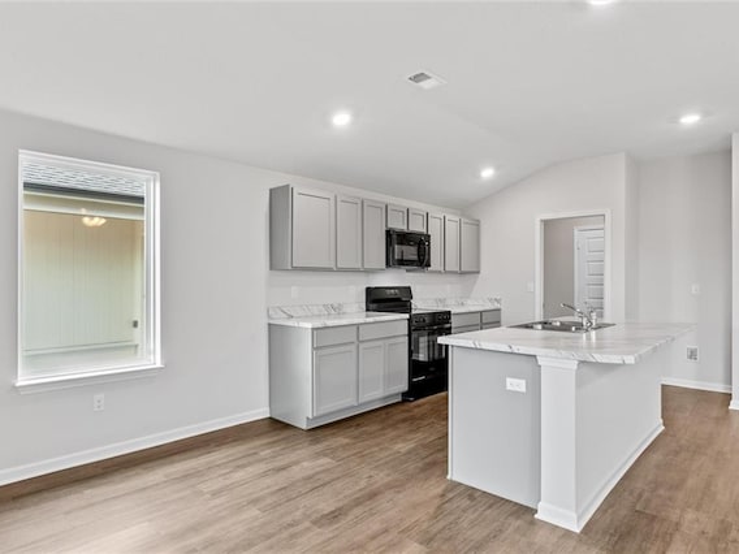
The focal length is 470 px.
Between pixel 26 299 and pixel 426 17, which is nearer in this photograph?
pixel 426 17

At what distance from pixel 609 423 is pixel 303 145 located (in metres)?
3.06

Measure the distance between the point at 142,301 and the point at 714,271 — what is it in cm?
571

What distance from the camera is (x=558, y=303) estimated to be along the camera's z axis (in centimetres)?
700

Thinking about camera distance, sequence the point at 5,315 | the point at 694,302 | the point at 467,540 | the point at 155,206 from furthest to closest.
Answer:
1. the point at 694,302
2. the point at 155,206
3. the point at 5,315
4. the point at 467,540

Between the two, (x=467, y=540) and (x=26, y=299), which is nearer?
(x=467, y=540)

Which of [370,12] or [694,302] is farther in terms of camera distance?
[694,302]

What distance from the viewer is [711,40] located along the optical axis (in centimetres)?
277

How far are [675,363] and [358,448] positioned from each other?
13.2ft

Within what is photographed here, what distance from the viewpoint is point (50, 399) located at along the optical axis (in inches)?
120

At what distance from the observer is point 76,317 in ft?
10.8

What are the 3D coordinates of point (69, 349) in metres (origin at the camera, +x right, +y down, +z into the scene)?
(-2.09, 0.50, 3.25)

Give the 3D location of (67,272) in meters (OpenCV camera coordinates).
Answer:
(-2.11, -0.03, 3.25)

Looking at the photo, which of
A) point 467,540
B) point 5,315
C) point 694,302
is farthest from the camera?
point 694,302

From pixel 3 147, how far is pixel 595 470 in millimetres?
4001

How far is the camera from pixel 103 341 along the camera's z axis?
343 cm

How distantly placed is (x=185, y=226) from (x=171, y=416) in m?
1.50

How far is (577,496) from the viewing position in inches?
94.2

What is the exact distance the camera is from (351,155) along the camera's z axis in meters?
4.38

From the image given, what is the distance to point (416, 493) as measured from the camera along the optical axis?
277 cm

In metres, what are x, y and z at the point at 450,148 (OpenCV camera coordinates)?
(0.80, -1.27, 4.66)

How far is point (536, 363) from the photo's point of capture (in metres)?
2.56

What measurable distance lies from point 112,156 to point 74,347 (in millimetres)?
1385
